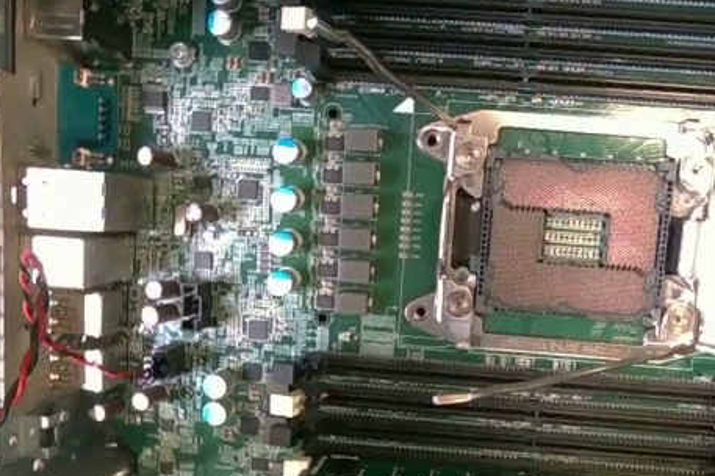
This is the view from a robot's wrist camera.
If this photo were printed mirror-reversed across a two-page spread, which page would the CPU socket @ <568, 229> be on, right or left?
left

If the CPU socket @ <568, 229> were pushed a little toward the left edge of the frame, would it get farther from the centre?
no

